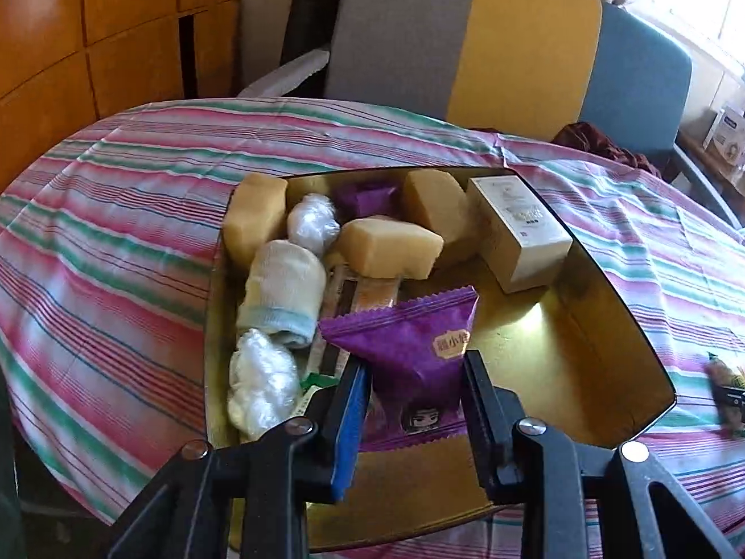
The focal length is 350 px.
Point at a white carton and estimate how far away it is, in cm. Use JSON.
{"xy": [518, 227], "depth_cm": 25.7}
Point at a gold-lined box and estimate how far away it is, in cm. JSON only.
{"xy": [609, 341], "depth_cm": 23.9}
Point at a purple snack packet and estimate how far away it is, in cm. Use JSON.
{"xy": [416, 353], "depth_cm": 10.4}
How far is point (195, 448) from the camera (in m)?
0.062
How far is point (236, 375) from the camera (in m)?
0.172
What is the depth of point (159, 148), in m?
0.393
